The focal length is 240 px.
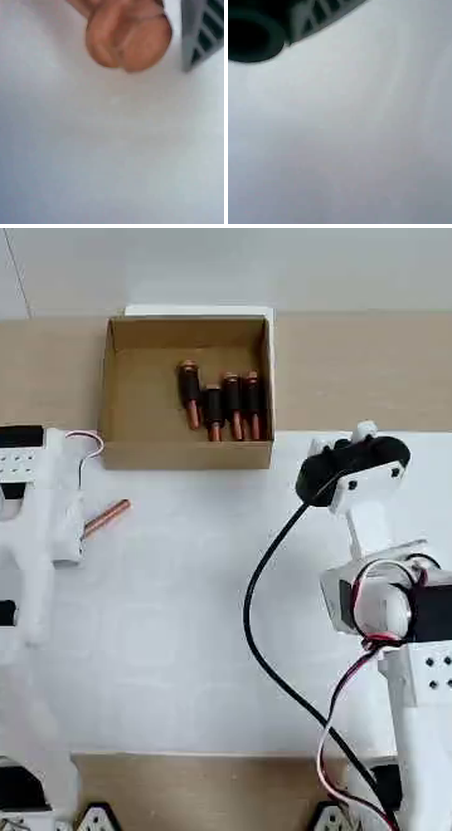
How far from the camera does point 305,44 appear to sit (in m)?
0.219

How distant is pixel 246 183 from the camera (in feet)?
0.713

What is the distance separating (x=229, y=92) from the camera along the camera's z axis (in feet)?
0.718

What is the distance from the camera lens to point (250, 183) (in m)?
0.217

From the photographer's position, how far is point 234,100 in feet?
0.718

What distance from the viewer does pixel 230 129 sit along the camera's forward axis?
21.8 cm

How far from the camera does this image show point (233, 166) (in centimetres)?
21.8

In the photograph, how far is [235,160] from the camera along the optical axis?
0.714ft

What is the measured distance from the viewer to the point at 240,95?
0.219 m
